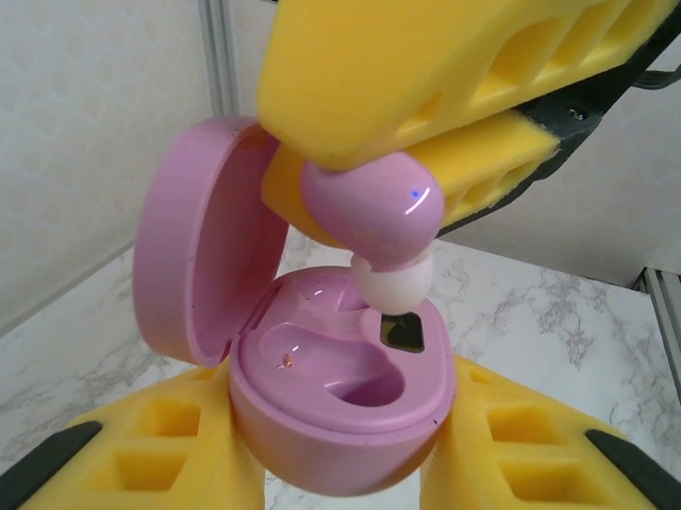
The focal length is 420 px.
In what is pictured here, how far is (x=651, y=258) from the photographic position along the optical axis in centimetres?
61.8

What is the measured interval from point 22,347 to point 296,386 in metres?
0.526

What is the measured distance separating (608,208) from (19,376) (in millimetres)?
769

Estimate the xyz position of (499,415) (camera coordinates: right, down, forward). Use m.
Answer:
(0.026, 0.026, 0.067)

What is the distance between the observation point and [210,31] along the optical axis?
676mm

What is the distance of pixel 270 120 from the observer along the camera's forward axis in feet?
0.166

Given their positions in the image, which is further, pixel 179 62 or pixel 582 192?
pixel 179 62

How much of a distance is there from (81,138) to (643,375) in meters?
0.725

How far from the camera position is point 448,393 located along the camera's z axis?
0.065 meters

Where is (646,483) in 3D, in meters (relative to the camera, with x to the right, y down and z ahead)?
(0.038, 0.028, 0.051)

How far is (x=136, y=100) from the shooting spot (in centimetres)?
58.9

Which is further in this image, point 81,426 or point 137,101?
point 137,101

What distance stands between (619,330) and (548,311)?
83 millimetres

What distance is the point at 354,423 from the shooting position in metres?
0.056

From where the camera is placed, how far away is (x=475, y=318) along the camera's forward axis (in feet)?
1.711

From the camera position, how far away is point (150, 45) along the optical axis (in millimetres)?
585

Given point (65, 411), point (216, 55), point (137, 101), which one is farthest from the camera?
point (216, 55)

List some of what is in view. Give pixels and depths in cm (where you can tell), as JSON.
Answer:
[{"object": "pink charging case", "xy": [341, 398]}, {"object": "purple earbud", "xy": [372, 207], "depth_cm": 5.1}]
